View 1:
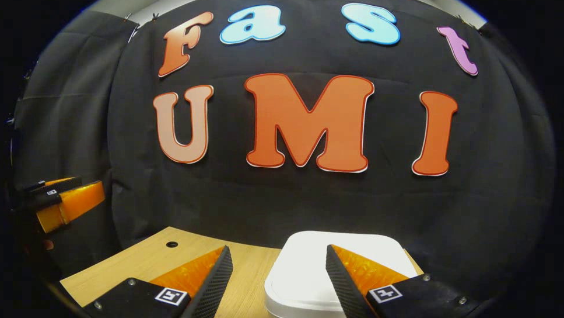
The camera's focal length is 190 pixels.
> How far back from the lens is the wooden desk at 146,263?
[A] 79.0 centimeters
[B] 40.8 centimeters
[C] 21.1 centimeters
[B] 40.8 centimeters
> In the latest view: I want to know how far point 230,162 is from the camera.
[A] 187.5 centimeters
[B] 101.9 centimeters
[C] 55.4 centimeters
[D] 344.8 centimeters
[C] 55.4 centimeters
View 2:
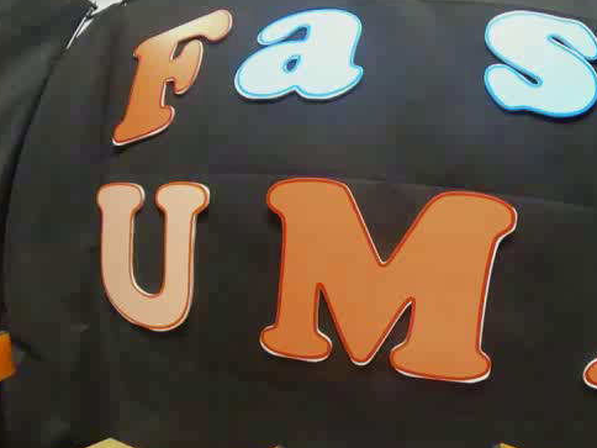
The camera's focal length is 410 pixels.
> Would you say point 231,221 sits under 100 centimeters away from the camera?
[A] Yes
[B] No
[A] Yes
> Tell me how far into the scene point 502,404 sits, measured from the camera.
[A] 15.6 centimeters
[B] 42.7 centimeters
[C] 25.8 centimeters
[B] 42.7 centimeters
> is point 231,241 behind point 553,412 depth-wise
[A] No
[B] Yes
[B] Yes
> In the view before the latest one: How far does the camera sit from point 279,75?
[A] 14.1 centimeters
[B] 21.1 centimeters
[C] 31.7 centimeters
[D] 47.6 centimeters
[D] 47.6 centimeters
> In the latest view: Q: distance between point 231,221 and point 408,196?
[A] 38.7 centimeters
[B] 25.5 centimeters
[B] 25.5 centimeters
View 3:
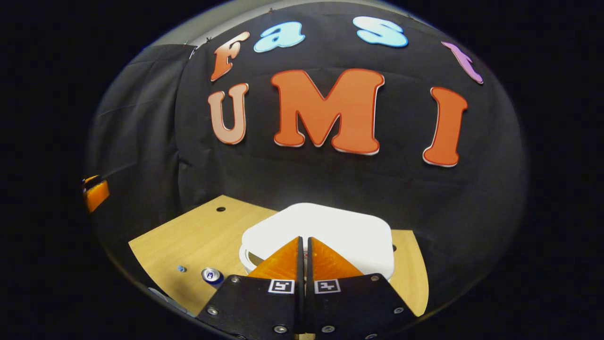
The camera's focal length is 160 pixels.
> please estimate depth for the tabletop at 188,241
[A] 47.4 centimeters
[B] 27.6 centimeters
[A] 47.4 centimeters
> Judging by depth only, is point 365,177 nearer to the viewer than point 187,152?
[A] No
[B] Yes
[B] Yes
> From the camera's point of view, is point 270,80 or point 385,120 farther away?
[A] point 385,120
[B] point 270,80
[B] point 270,80
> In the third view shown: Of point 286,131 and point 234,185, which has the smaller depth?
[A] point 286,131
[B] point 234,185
[A] point 286,131
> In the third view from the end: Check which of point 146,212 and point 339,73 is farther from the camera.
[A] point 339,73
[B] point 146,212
[B] point 146,212
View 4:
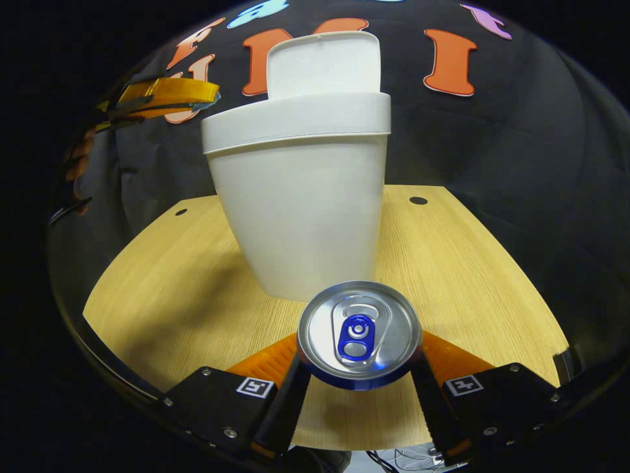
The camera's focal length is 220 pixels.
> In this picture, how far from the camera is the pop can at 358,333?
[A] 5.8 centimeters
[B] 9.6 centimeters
[B] 9.6 centimeters
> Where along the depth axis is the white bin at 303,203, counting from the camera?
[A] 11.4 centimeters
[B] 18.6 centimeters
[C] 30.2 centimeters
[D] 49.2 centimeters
[B] 18.6 centimeters
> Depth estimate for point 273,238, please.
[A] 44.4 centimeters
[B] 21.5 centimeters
[B] 21.5 centimeters
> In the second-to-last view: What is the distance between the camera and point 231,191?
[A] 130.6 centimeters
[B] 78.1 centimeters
[B] 78.1 centimeters
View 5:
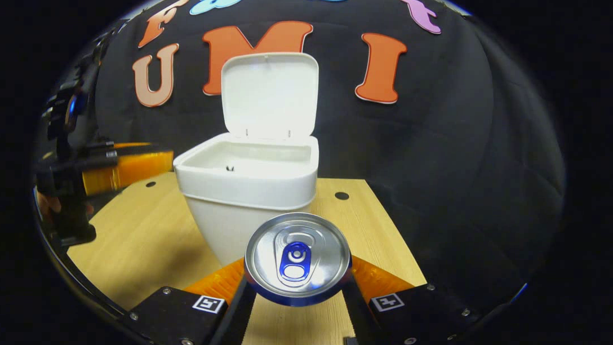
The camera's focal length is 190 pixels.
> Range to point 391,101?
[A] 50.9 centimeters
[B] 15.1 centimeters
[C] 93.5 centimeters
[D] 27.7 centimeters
[A] 50.9 centimeters
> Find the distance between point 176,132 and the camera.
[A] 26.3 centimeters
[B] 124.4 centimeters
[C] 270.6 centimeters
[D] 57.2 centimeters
[D] 57.2 centimeters
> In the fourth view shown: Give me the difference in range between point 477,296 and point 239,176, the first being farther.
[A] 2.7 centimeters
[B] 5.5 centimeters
[B] 5.5 centimeters
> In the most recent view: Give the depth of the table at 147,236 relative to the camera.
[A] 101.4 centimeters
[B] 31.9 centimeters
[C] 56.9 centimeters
[B] 31.9 centimeters
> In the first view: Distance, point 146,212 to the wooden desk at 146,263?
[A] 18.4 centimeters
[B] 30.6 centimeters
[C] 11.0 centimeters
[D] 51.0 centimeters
[B] 30.6 centimeters
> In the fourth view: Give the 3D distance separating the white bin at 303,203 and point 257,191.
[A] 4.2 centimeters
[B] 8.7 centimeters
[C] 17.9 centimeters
[A] 4.2 centimeters
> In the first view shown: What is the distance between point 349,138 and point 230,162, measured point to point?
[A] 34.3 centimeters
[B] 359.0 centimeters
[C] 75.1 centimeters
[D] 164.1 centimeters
[A] 34.3 centimeters
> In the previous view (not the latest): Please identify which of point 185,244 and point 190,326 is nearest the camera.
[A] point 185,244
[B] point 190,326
[B] point 190,326
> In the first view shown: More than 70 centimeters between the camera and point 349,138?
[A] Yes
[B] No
[B] No
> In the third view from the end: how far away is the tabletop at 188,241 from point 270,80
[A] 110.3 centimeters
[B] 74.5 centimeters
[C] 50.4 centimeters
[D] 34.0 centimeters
[B] 74.5 centimeters
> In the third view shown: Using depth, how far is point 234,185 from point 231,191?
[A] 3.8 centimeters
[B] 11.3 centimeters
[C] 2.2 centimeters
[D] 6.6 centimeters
[D] 6.6 centimeters
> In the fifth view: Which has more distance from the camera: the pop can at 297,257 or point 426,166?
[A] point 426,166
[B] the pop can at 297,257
[A] point 426,166
